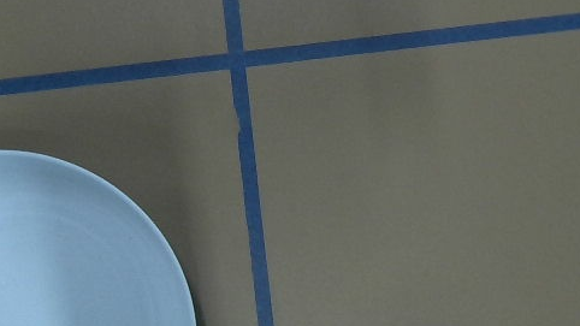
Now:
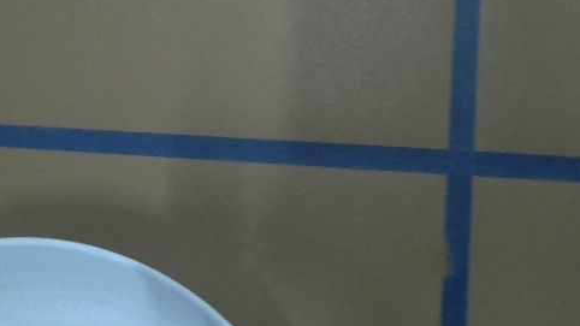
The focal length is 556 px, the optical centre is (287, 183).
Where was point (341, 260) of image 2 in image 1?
[174, 134]
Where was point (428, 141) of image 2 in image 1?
[214, 49]
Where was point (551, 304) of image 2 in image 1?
[302, 137]
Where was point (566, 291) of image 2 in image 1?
[309, 127]
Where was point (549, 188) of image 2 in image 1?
[291, 66]
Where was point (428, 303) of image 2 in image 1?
[231, 150]
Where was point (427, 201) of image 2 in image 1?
[220, 88]
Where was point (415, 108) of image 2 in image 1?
[203, 30]
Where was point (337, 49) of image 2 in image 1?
out of view
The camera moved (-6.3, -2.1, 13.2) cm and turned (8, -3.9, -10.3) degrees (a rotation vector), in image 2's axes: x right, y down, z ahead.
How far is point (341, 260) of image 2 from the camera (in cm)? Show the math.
Same point in image 1: (174, 134)
Lens distortion: small
Corrected for the turn = (174, 134) rotated by (-8, 3.9, 10.3) degrees = (217, 196)
Shift in x = 217 - 341 = -124 px
Pixels from centre = 217 - 287 = -70 px
Depth = (focal length * move right - pixels from centre * move ahead) / shift = (556 * (-6.3) - (-70) * 13.2) / (-124) = (-3502.8 - (-924)) / (-124) = -2578.8 / (-124) = 20.8 cm
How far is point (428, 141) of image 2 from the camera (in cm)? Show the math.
Same point in image 1: (214, 49)
Lens distortion: small
Corrected for the turn = (214, 49) rotated by (-8, 3.9, 10.3) degrees = (271, 122)
Shift in x = 271 - 428 = -157 px
Pixels from centre = 271 - 287 = -16 px
Depth = (focal length * move right - pixels from centre * move ahead) / shift = (556 * (-6.3) - (-16) * 13.2) / (-157) = (-3502.8 - (-211.2)) / (-157) = -3291.6 / (-157) = 21.0 cm
